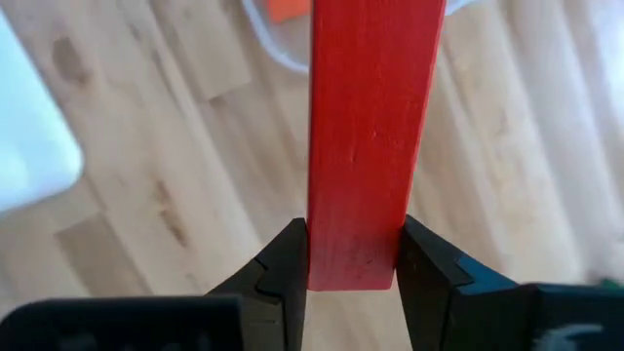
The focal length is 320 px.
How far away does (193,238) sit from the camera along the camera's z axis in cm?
23.3

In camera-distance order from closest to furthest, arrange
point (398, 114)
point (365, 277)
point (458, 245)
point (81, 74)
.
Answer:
point (398, 114) < point (365, 277) < point (81, 74) < point (458, 245)

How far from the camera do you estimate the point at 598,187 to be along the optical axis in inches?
9.78

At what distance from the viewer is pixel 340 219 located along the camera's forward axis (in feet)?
0.294

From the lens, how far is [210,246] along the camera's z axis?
234 millimetres

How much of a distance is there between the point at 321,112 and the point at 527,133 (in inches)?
8.98

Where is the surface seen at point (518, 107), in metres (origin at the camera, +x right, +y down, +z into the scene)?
(0.151, -0.052, 0.236)

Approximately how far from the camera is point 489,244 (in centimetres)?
24.9

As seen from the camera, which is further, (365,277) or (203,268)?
(203,268)

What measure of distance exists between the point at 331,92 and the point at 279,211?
17.0 centimetres

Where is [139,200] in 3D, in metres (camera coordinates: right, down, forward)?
(-0.128, 0.017, 0.226)

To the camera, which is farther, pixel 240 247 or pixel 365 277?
pixel 240 247

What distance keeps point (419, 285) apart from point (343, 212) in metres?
0.027

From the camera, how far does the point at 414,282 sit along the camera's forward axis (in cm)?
8.0

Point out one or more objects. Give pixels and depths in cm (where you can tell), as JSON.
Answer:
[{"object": "long orange-red block", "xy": [369, 136], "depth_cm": 7.9}, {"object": "clear tray", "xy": [268, 44]}]

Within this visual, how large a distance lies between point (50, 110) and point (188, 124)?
0.300ft

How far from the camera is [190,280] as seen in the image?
237mm

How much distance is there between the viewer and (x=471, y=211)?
245 millimetres
